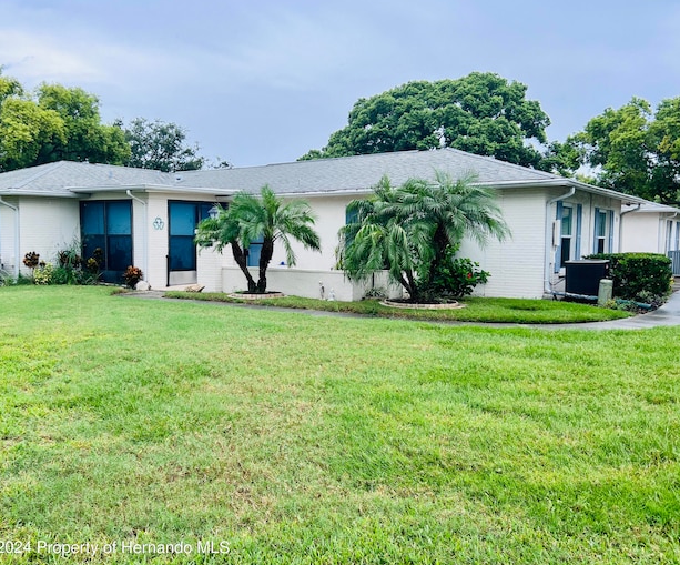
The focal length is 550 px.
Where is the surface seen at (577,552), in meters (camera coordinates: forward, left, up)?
(2.60, -1.11, -1.26)

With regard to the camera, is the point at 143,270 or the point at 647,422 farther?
the point at 143,270

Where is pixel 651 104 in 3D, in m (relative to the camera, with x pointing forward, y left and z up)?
(26.82, -15.08, 8.59)

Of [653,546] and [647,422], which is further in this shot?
[647,422]

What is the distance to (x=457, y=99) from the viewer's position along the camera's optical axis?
30.6 metres

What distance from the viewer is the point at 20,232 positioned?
16.2 metres

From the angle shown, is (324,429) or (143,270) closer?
(324,429)

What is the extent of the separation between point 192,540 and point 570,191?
11.4 meters

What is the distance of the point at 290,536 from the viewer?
110 inches

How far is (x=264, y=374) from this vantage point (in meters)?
5.66

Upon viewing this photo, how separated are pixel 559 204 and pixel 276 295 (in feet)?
22.8

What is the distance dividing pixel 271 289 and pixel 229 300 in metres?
1.60

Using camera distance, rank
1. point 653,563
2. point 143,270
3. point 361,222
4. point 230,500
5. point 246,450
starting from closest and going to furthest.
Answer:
point 653,563
point 230,500
point 246,450
point 361,222
point 143,270

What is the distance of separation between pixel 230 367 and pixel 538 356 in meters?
3.49

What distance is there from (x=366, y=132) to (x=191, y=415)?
93.9 ft

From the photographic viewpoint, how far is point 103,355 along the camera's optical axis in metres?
6.37

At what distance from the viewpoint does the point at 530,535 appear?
2.74 metres

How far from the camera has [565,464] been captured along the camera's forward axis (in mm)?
3507

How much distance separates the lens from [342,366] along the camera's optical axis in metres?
5.96

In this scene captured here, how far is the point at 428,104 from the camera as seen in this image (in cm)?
3087

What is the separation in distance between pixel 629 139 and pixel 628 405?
24403mm

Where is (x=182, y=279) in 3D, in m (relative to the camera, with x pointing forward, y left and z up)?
(16.38, 4.67, 0.10)

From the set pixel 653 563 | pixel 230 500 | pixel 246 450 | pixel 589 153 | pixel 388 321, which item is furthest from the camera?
pixel 589 153
